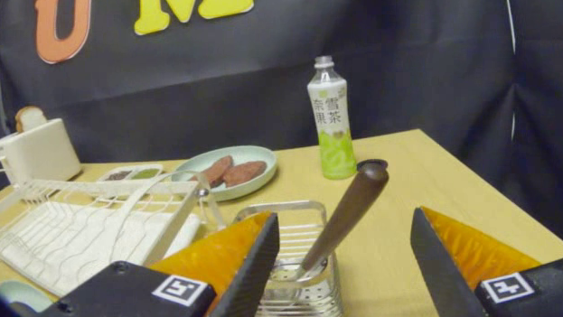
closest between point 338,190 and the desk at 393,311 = the desk at 393,311
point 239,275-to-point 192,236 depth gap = 256 mm
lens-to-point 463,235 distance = 106 mm
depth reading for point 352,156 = 473 mm
